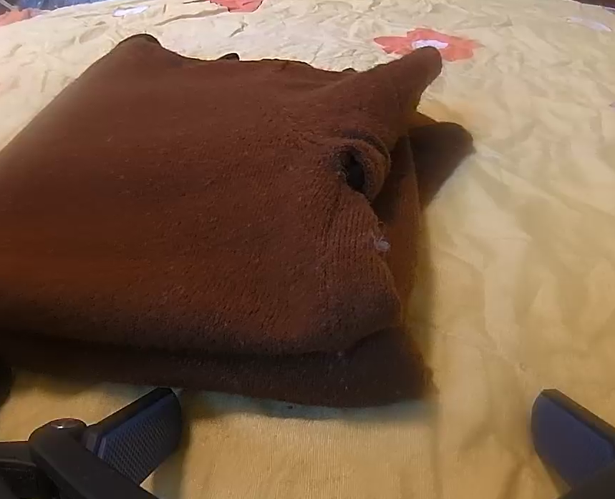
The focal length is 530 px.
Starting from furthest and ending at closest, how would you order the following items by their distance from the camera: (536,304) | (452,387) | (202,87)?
(202,87) → (536,304) → (452,387)

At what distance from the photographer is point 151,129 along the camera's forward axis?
21.5 cm

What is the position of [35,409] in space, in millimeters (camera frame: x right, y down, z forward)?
(-84, 48, 142)

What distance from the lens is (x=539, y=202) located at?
222mm

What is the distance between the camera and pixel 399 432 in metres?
0.133

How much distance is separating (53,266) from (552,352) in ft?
0.521

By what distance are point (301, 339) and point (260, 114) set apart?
11.5 centimetres

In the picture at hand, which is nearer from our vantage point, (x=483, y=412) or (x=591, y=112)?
(x=483, y=412)

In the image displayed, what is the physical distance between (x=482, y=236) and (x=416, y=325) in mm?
59

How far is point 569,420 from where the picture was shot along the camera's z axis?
10.2 cm

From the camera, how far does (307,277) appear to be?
0.451 feet

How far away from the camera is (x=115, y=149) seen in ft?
0.660

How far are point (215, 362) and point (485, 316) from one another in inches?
3.46

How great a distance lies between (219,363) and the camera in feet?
0.462

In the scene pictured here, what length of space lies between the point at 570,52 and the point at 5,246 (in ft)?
1.546

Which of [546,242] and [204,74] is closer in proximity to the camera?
[546,242]

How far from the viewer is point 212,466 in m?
0.127

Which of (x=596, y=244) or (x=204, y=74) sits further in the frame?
(x=204, y=74)

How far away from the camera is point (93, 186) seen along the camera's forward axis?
0.609 ft

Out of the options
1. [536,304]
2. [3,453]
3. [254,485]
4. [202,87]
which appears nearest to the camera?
[3,453]

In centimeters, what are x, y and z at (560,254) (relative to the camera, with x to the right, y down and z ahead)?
(9.9, 0.2, 19.1)

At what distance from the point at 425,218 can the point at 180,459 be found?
0.135 metres

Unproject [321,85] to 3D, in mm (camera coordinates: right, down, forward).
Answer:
(6, -83, 261)
